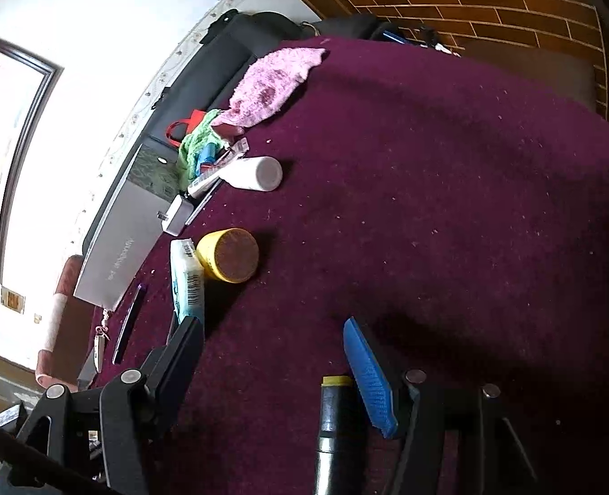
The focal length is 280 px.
If I'm looking through this camera, how far away is point (421, 373)? Give it in millimetres. Roughly is fine.

About 76 mm.

Estimate how far from the lens point (69, 341) is. Give it in millimetres. Roughly is fine.

It's about 1063 mm away.

please estimate depth for point (264, 319)
Give it in millimetres. Roughly is fine.

Roughly 178 mm.

Report the depth value at point (456, 318). Give it in millimetres. Roughly is fine.

Close to 101 mm.

how about point (249, 449), is it farther than 190 mm from the camera
Return a boolean.

False

